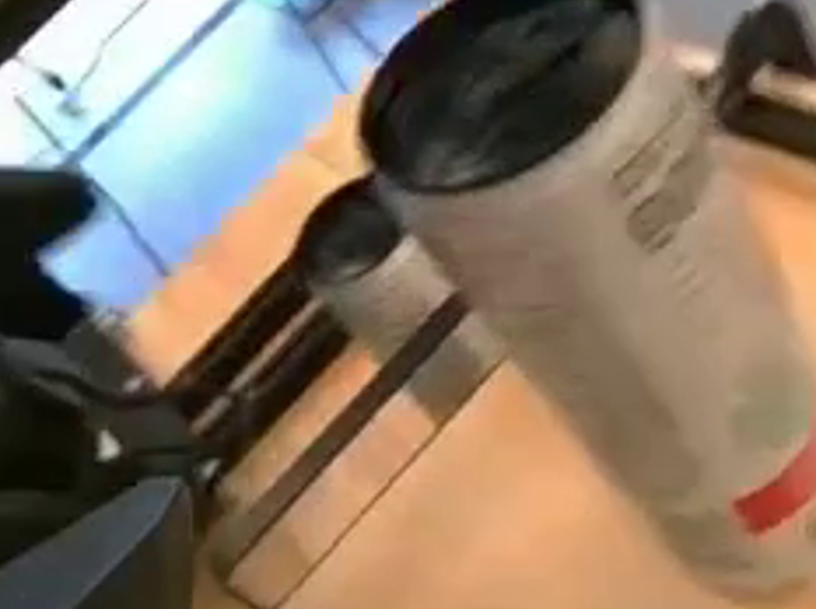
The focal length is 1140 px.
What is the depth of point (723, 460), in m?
0.23
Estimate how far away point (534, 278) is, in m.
0.19
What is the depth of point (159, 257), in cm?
239.0
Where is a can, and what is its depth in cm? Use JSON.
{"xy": [544, 141], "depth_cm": 17.9}
